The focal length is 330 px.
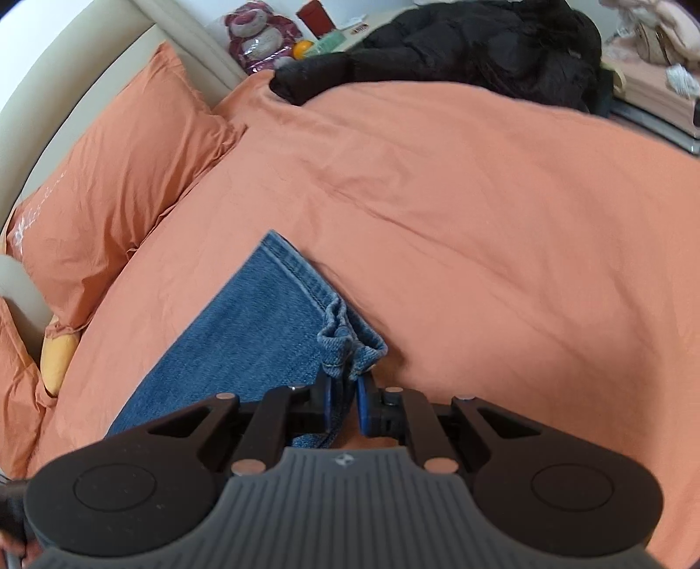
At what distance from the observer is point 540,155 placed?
0.180m

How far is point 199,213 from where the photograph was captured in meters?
0.436

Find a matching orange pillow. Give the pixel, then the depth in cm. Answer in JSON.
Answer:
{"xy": [118, 183], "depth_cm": 48.2}

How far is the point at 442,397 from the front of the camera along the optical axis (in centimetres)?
14.7

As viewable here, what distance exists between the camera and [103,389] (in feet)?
1.180

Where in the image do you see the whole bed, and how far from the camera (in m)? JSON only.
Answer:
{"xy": [503, 210], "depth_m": 0.179}

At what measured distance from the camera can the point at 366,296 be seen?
202 millimetres

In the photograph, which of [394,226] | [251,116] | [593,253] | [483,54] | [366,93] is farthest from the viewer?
[251,116]

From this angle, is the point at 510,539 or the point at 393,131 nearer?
the point at 510,539

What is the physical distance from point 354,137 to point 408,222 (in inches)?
5.85

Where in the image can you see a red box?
(316,16)

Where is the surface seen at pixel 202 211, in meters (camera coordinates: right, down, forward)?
(-0.215, -0.124, 0.436)

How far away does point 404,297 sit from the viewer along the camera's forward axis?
18.8 cm

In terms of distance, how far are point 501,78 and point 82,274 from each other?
0.889 metres

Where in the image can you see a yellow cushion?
(58,359)

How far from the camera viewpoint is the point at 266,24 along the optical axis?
27.25 inches

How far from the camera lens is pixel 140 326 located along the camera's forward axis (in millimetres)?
368

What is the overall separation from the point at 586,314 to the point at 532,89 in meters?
0.507

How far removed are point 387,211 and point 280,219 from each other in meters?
0.117

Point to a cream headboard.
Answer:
(87, 57)

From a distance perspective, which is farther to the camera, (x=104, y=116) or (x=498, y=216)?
(x=104, y=116)

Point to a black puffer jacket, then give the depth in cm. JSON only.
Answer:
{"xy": [472, 48], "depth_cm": 43.1}

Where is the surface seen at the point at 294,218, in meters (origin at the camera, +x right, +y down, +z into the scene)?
(-0.049, -0.070, 0.288)
